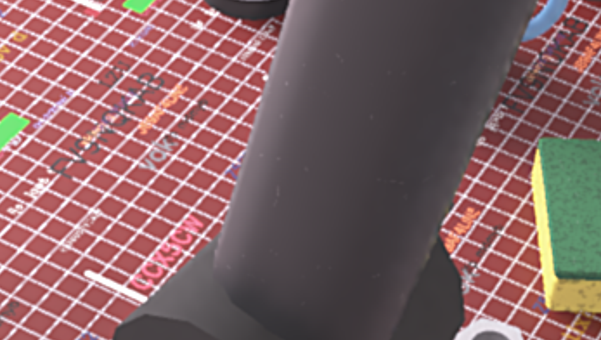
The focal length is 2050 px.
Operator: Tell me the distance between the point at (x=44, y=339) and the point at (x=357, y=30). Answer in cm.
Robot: approx. 39.5 centimetres
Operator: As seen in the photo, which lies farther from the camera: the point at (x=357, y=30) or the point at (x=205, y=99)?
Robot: the point at (x=205, y=99)
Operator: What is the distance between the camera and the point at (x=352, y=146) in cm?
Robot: approx. 67.1 centimetres
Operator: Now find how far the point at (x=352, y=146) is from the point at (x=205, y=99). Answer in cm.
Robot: approx. 45.4 centimetres
